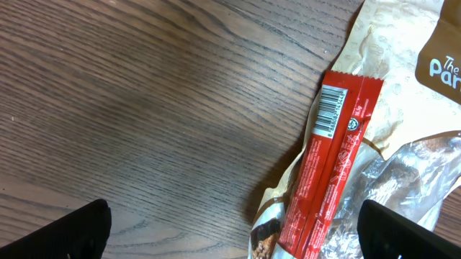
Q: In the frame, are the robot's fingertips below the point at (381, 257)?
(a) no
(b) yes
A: a
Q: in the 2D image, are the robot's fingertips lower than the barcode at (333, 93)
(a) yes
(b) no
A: a
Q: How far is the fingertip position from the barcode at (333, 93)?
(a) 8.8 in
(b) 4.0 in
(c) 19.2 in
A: b
